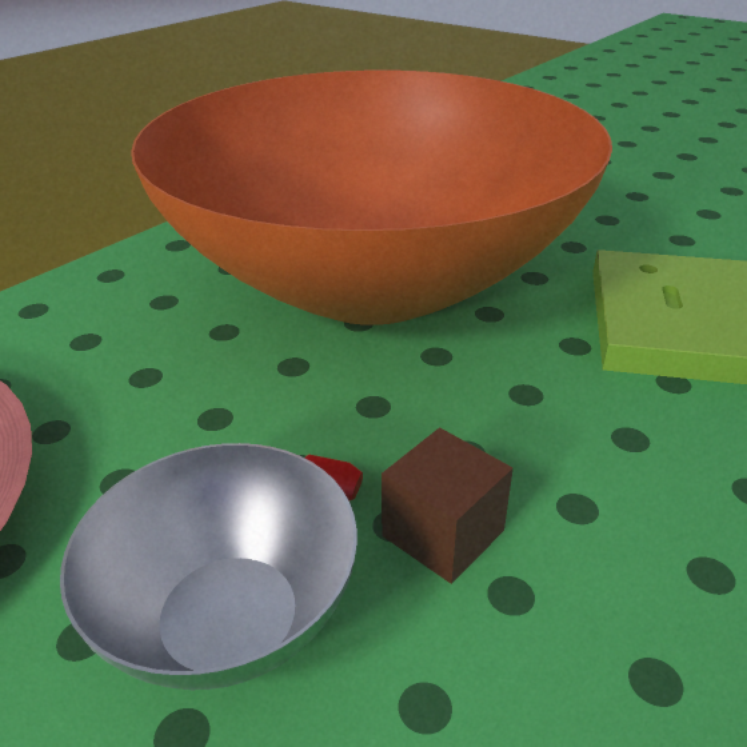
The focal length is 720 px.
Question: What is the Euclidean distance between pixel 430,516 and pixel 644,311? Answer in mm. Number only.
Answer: 180

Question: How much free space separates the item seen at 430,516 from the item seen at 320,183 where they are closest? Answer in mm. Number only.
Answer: 62

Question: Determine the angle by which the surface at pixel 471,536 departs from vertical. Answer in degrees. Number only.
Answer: 0

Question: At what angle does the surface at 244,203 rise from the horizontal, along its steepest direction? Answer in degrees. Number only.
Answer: 44

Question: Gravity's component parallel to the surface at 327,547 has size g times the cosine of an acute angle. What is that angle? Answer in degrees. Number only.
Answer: 32

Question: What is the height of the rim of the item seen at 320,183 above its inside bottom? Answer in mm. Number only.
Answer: 84

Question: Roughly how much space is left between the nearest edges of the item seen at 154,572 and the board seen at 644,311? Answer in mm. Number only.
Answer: 162

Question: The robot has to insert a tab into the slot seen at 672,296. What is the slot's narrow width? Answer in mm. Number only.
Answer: 8

